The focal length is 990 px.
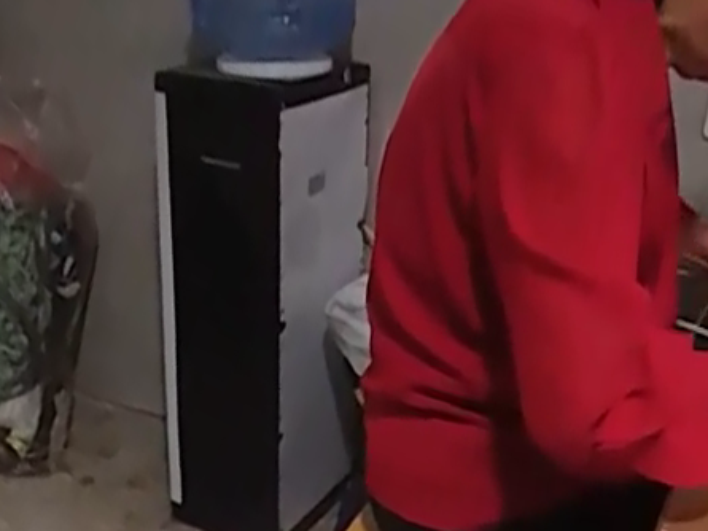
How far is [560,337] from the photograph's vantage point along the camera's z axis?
0.685 m

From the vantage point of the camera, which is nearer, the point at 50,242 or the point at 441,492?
the point at 441,492

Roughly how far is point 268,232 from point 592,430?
728 mm

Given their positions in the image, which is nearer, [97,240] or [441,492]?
[441,492]

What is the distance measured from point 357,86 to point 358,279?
0.311m

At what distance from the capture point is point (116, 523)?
1703 millimetres

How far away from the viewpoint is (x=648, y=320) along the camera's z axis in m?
0.644

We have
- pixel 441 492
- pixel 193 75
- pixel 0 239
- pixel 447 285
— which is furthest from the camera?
pixel 0 239

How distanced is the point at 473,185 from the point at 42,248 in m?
1.189

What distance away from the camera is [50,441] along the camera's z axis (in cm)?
183.2

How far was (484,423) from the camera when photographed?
829 mm

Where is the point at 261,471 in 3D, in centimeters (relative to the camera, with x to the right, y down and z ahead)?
(-13.8, 30.8, 148.6)

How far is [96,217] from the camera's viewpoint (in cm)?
170.3

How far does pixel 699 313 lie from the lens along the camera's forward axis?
3.558 ft

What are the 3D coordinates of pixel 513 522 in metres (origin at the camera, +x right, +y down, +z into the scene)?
(0.135, 0.217, 0.843)

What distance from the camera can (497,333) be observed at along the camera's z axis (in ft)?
2.480

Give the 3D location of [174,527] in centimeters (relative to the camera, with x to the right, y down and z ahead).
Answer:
(-31.2, 45.5, 172.3)

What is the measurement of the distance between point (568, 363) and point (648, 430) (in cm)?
6.8

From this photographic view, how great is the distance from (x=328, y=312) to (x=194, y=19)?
0.455 m

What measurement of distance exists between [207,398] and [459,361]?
758 mm

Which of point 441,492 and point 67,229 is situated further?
point 67,229

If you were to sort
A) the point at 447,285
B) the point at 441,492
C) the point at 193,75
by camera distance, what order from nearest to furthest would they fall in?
1. the point at 447,285
2. the point at 441,492
3. the point at 193,75

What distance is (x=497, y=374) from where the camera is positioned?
79.0 centimetres
